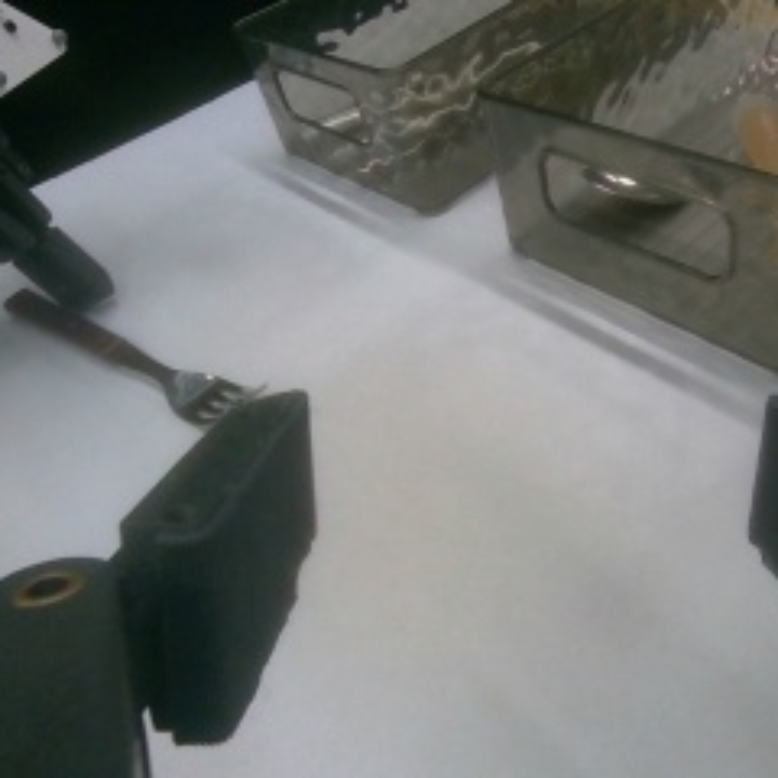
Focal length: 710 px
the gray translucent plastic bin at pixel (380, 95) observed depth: 0.317 metres
